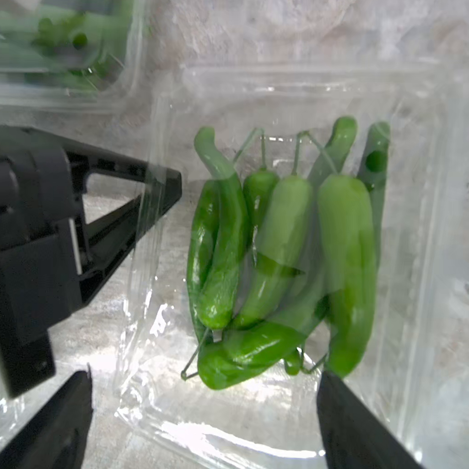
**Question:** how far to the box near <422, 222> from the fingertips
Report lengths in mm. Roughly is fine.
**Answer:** about 160 millimeters

